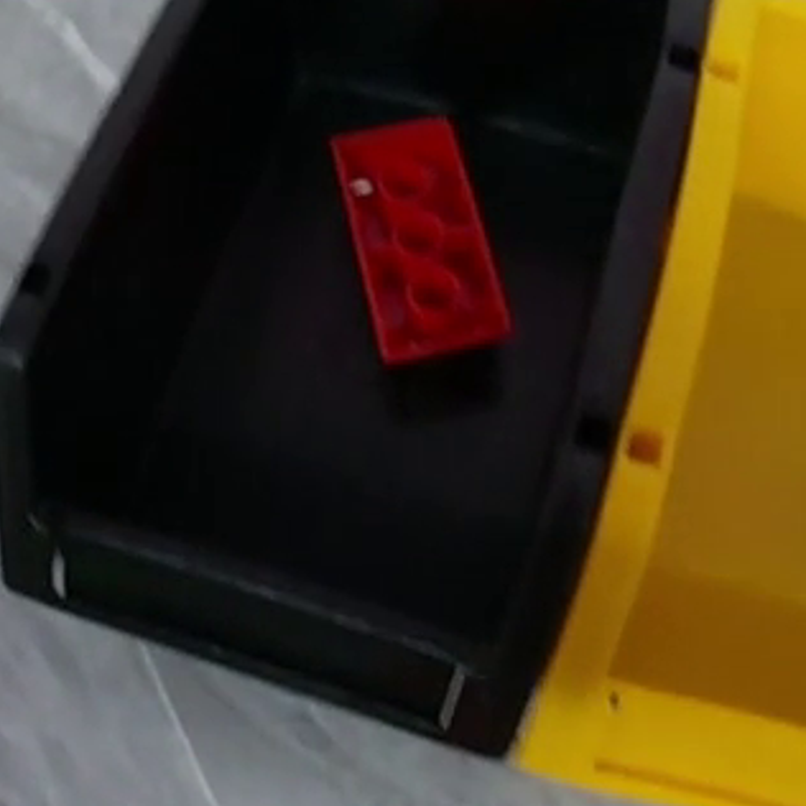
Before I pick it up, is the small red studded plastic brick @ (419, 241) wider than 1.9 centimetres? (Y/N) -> Y
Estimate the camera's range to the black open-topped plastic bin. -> 26.3 centimetres
